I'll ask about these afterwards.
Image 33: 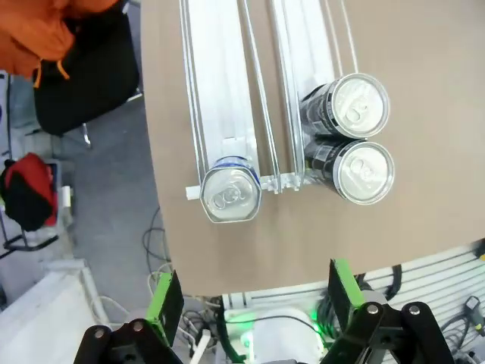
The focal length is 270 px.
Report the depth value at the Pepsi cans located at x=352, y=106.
Roughly 8.1 inches.
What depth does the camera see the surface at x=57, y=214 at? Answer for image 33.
Maybe 45.5 inches.
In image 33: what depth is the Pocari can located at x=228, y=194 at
Close to 8.8 inches.
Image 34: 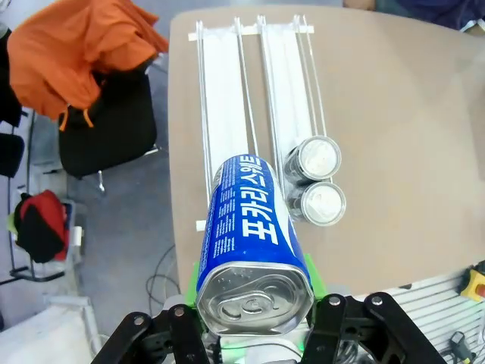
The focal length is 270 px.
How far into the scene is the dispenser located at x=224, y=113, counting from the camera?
Estimated at 18.5 inches.
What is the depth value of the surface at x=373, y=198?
Roughly 18.7 inches from the viewpoint.
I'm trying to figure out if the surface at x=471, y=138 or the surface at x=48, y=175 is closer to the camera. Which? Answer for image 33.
The surface at x=471, y=138 is the nearer one.
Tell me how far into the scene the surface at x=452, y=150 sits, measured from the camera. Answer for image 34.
18.9 inches or so.
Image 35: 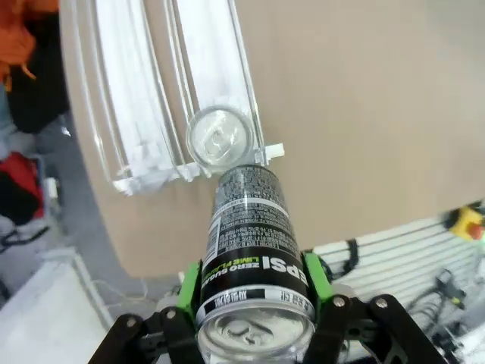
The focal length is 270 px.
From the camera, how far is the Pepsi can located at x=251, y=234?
Roughly 5.2 inches.
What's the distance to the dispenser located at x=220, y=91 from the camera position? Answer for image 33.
Looks like 13.2 inches.
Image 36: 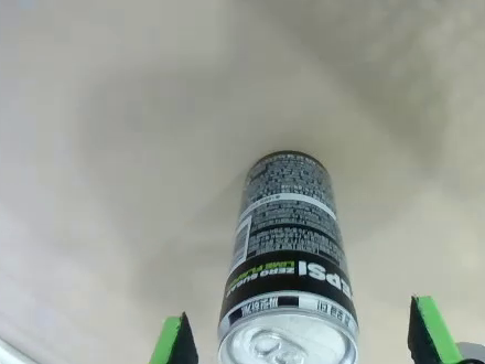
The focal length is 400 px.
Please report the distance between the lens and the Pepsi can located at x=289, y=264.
About 5.5 inches from the camera.
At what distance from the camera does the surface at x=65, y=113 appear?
It's roughly 9.9 inches from the lens.
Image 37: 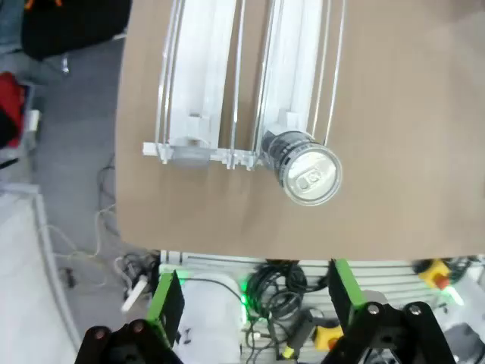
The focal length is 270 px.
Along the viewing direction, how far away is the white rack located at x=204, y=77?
12.8 inches or so.
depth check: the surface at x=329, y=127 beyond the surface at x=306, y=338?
No
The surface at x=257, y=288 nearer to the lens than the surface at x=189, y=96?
No
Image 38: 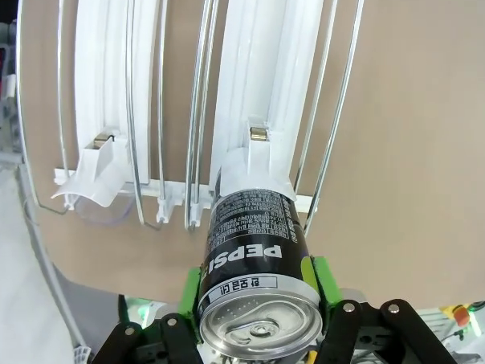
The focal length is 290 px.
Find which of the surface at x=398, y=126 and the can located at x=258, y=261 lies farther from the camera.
The surface at x=398, y=126.
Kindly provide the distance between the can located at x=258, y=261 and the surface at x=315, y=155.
Somewhere around 5.8 inches.
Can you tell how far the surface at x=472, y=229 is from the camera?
Roughly 11.1 inches.
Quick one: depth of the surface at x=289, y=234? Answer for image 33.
The camera is 15.1 inches from the surface at x=289, y=234.
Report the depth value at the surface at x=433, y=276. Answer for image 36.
Estimated at 11.3 inches.
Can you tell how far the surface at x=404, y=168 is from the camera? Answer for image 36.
I'd estimate 9.8 inches.
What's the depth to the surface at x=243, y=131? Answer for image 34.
Maybe 18.5 inches.
